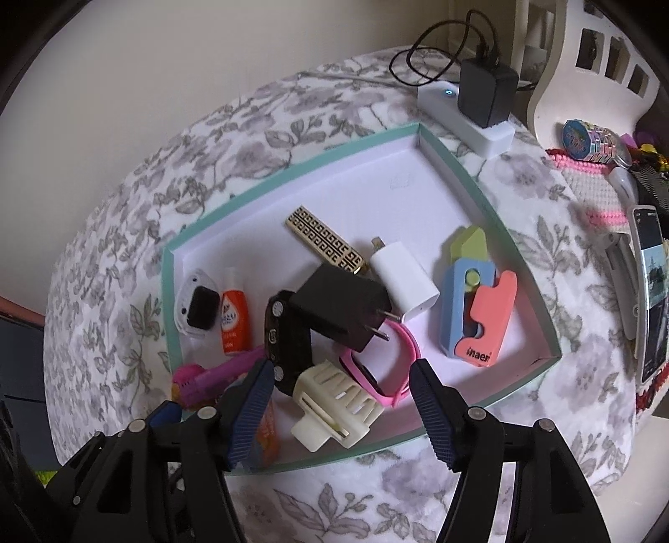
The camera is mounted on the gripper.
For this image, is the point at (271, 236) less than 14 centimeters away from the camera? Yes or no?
No
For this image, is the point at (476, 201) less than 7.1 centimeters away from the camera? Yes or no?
No
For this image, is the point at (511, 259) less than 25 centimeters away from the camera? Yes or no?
Yes
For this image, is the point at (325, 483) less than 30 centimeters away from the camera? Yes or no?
Yes
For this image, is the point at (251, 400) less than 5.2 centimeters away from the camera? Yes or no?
No
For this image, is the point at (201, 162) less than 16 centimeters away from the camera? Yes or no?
No
